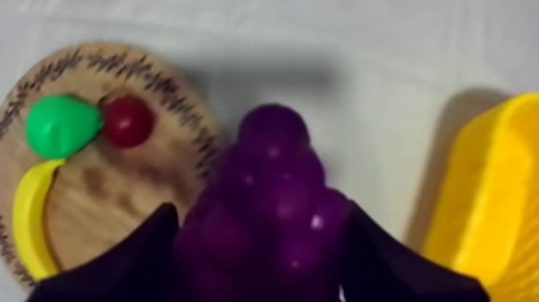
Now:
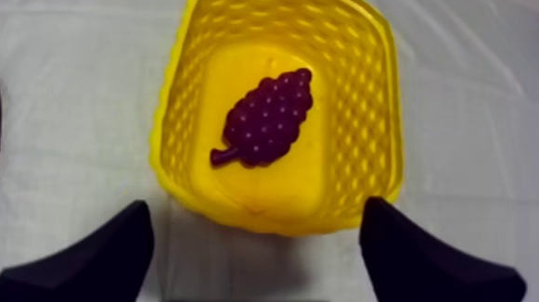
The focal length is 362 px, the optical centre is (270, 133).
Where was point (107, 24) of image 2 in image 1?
[356, 74]
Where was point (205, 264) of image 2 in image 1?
out of view
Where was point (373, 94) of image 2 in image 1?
out of view
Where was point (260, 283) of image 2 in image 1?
out of view
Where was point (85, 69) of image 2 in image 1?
[336, 130]
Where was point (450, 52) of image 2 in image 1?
out of view
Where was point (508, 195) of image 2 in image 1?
out of view
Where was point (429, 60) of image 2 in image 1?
out of view
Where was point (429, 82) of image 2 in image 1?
out of view
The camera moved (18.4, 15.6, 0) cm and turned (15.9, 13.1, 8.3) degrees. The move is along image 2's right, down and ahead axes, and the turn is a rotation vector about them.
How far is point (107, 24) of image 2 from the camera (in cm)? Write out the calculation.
Same point in image 1: (356, 74)
Lens distortion: too large to triangulate
Estimated depth: about 36.0 cm
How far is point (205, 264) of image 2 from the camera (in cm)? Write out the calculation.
Same point in image 1: out of view, so can't triangulate
Estimated depth: about 29.8 cm
